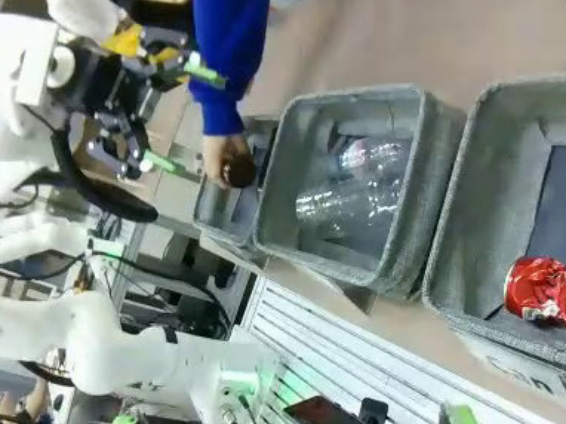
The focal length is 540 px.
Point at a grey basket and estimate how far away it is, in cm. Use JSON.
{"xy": [353, 113], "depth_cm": 70.2}
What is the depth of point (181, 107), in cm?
225.8
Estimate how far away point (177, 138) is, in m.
2.291
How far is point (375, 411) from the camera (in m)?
0.795
